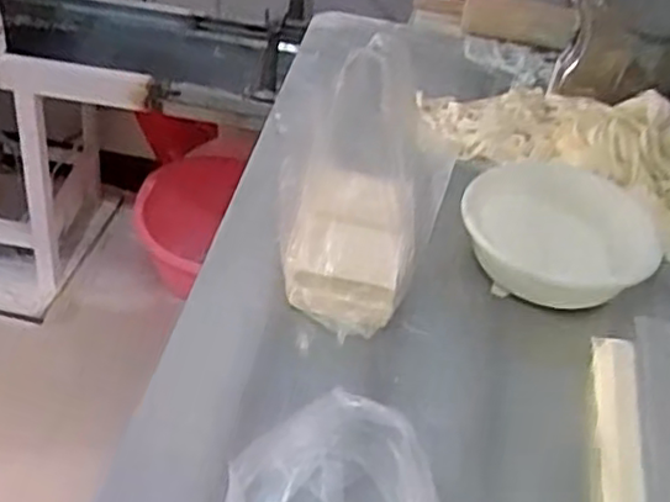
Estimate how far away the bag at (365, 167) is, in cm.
75.5
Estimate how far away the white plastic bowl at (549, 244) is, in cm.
84.6
